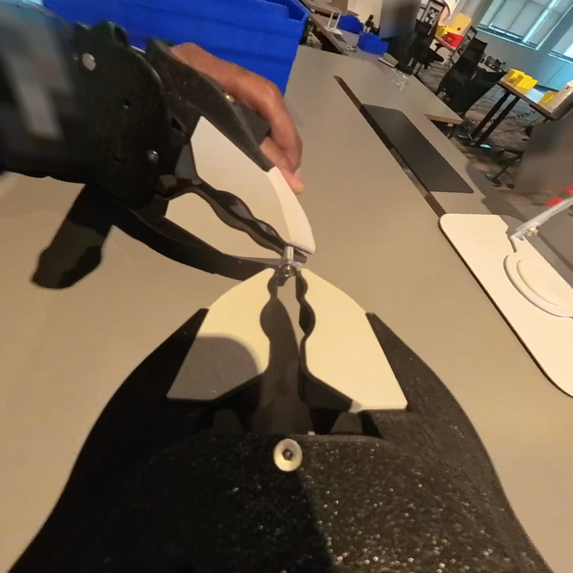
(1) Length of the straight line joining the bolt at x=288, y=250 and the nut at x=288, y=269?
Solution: Roughly 1.6 centimeters.
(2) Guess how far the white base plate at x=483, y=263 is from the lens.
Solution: Depth: 27.6 centimeters.
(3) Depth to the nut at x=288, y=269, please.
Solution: Roughly 13.3 centimeters.
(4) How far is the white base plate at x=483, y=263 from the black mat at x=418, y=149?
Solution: That's roughly 25.2 centimeters.
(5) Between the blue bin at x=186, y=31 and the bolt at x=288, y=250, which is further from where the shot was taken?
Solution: The blue bin is further away.
